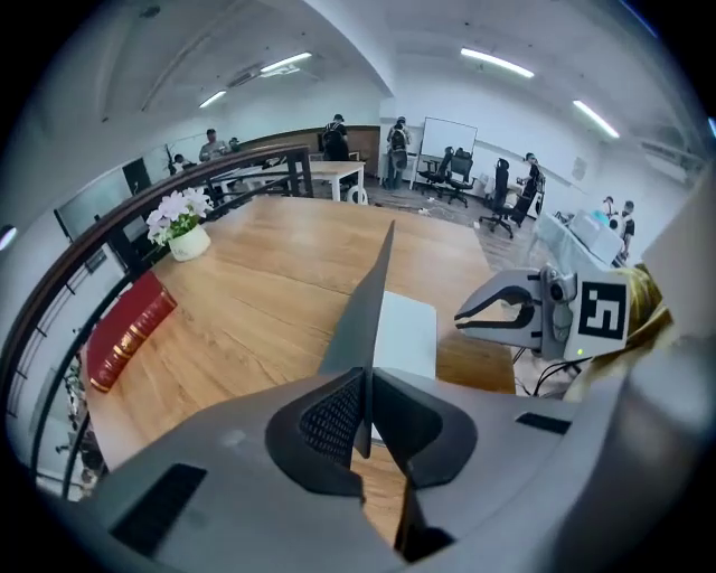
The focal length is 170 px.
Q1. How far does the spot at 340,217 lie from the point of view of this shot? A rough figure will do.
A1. 54 centimetres

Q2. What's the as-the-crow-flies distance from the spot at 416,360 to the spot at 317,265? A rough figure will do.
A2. 27 centimetres

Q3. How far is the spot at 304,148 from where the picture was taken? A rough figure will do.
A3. 105 centimetres

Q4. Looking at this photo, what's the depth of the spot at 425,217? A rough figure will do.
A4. 58 centimetres

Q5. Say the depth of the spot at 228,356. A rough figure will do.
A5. 21 centimetres

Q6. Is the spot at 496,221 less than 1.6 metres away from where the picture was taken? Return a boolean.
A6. false

